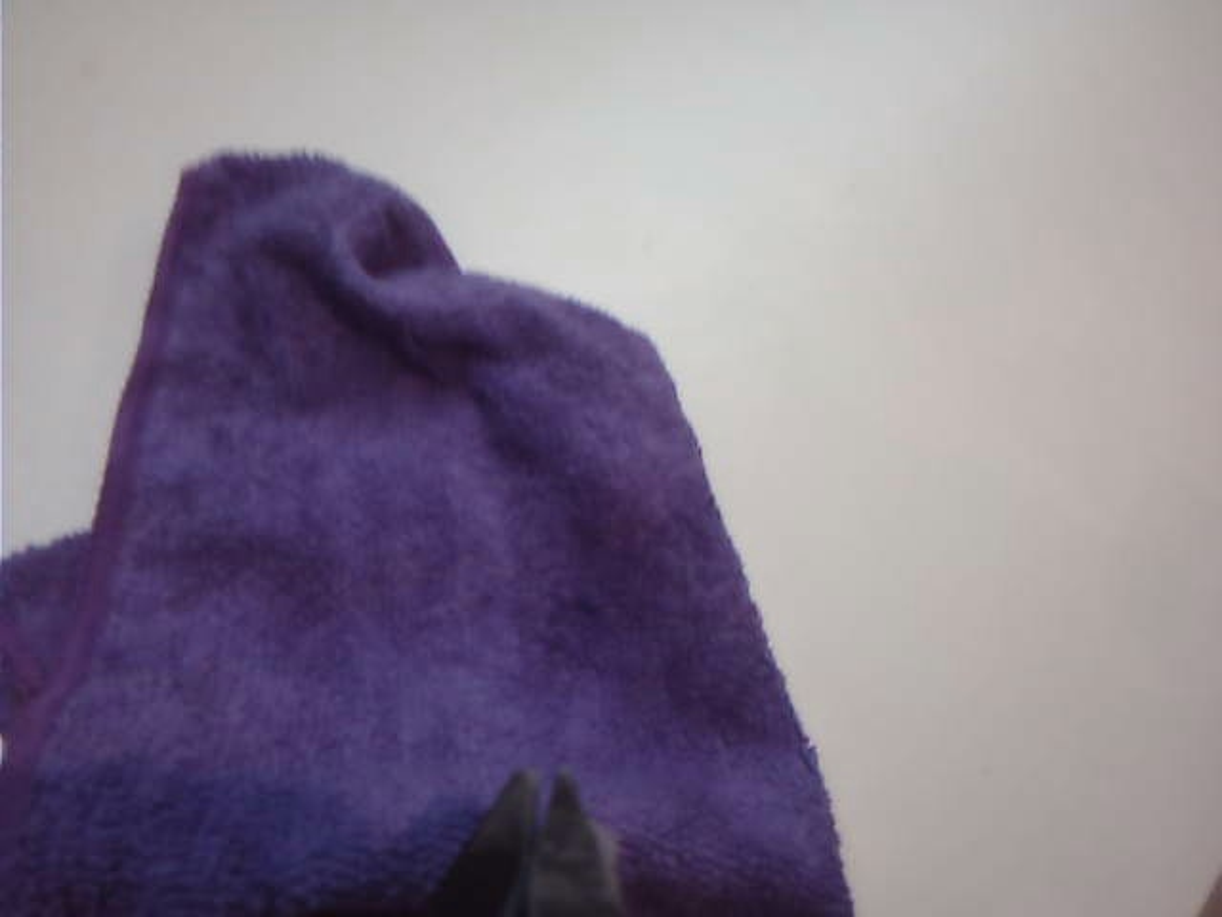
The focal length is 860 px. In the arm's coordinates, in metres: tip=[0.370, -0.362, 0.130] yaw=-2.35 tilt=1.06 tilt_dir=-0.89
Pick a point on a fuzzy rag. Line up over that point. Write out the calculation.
Fuzzy rag: pixel (405, 554)
Where the gripper would land: (482, 887)
Offset right in the image ≈ -0.024 m
Offset up in the image ≈ 0.060 m
Image right, in the arm's axes = (cos(yaw), sin(yaw)) = (cos(-2.35), sin(-2.35)) = (-0.703, -0.711)
Image up, in the arm's axes = (-sin(yaw), cos(yaw)) = (0.711, -0.703)
Move = offset right * image right + offset up * image up = -0.024 * (-0.703, -0.711) + 0.060 * (0.711, -0.703) = (0.060, -0.025) m
New position = tip + move = (0.370, -0.362) + (0.060, -0.025) = (0.430, -0.387) m
Length of the move = sqrt(0.060^2 + (-0.025)^2) = 0.065 m
Already lined up (within 0.02 m)? 0.065 >= 0.02, so no
